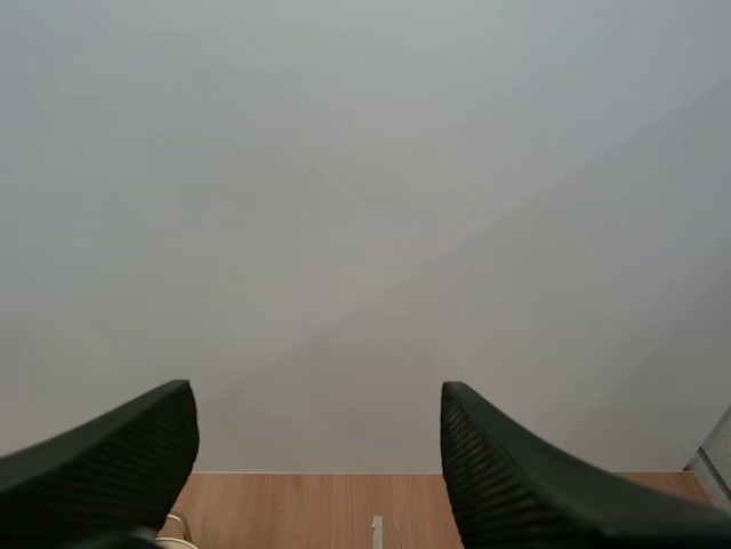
### Depth reading at the point at column 482, row 180?
0.351 m, roughly.

### Along the viewing direction, how far away is the point at column 294, row 438?
Somewhere near 0.575 m.

### Given the point at column 499, row 470 and the point at column 205, row 279, return the one farther from the camera.
The point at column 205, row 279 lies farther out.

### Estimate the real-world distance between the point at column 499, row 470 and the point at column 482, row 180.
About 0.305 m.

### What's the distance from my viewpoint to the point at column 40, row 531?
Depth: 0.064 m.

